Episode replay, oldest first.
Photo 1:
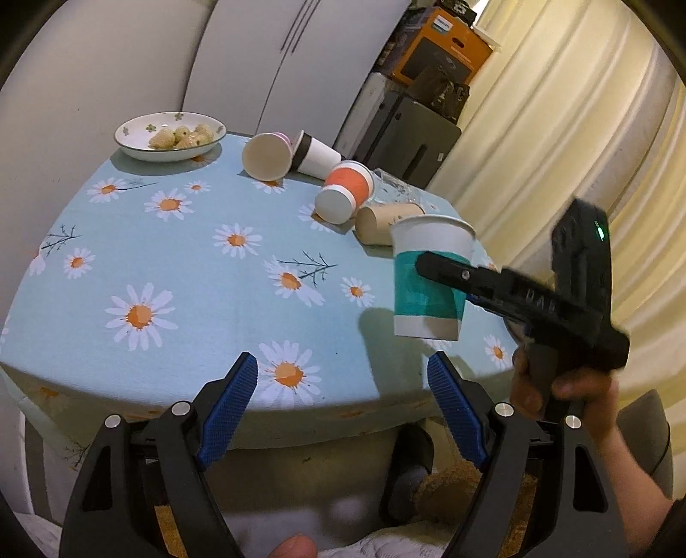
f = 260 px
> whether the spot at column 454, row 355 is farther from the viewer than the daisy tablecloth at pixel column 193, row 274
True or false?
True
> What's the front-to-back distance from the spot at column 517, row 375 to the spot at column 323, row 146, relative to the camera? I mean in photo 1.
23.1 cm
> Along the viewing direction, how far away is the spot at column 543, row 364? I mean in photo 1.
14.7 cm
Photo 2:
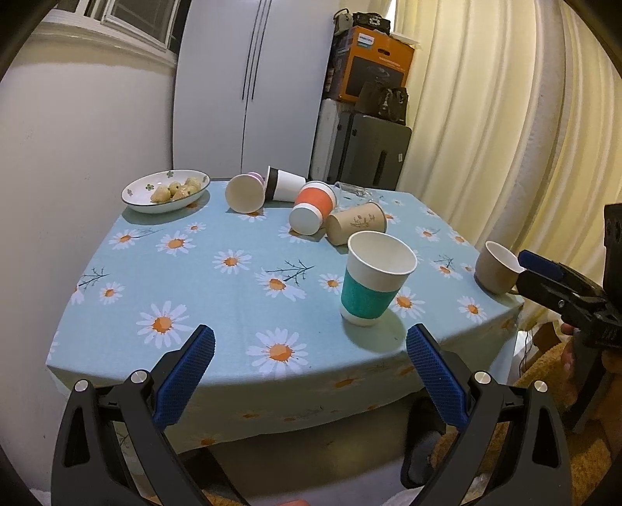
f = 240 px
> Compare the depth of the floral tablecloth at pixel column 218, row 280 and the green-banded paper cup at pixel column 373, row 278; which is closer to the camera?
The green-banded paper cup
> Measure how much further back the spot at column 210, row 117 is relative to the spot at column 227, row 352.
105.7 cm
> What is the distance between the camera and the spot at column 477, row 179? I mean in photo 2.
86.2 cm
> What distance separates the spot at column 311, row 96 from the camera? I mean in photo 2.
136.5 cm
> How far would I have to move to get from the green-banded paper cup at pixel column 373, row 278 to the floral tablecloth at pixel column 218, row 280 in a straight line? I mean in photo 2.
19.1 cm
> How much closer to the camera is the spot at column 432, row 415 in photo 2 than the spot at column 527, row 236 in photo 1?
36.7 cm
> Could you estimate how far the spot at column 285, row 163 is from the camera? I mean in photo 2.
163.3 cm
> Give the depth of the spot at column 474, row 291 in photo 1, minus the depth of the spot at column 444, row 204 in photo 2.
-94.2 cm
